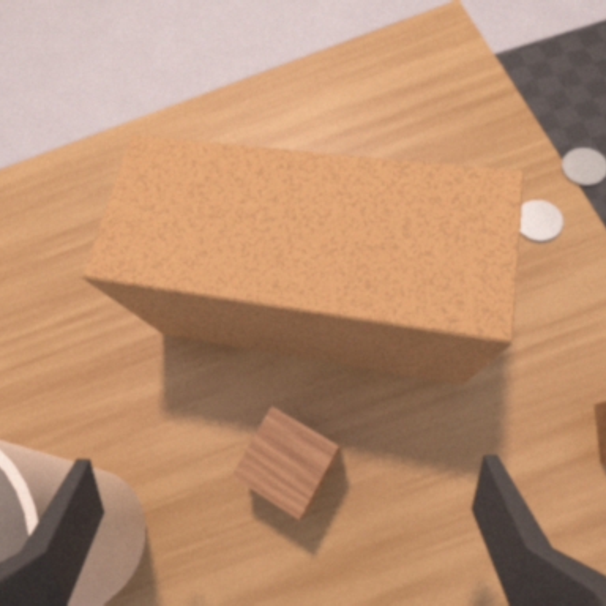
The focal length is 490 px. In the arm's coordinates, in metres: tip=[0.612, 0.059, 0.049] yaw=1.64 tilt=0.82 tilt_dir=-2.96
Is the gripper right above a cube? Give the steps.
Cube: at (286, 463)
Going straight down, the gripper lands at: (305, 481)
Error right in the picture ≈ -0.008 m
Error up in the picture ≈ 0.007 m
Picture right, in the arm's axes = (cos(yaw), sin(yaw)) = (cos(1.64), sin(1.64)) = (-0.069, 0.998)
Picture up, in the arm's axes = (-sin(yaw), cos(yaw)) = (-0.998, -0.069)
Move = error right · picture right + error up · picture up = -0.008 · (-0.069, 0.998) + 0.007 · (-0.998, -0.069) = (-0.006, -0.008) m
Goal = tip + move = (0.612, 0.059) + (-0.006, -0.008) = (0.606, 0.051) m
Length of the move = √((-0.006)² + (-0.008)²) = 0.010 m
Lined up (within 0.02 m)? 0.010 < 0.02, so yes
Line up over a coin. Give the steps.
Coin: at (540, 221)
Going straight down, the gripper lands at: (305, 481)
Error right in the picture ≈ 0.113 m
Error up in the picture ≈ 0.117 m
Picture right, in the arm's axes = (cos(yaw), sin(yaw)) = (cos(1.64), sin(1.64)) = (-0.069, 0.998)
Picture up, in the arm's axes = (-sin(yaw), cos(yaw)) = (-0.998, -0.069)
Move = error right · picture right + error up · picture up = 0.113 · (-0.069, 0.998) + 0.117 · (-0.998, -0.069) = (-0.125, 0.105) m
Goal = tip + move = (0.612, 0.059) + (-0.125, 0.105) = (0.487, 0.164) m
Length of the move = √((-0.125)² + 0.105²) = 0.163 m
Lined up already (within 0.02 m)? 0.163 ≥ 0.02, so no
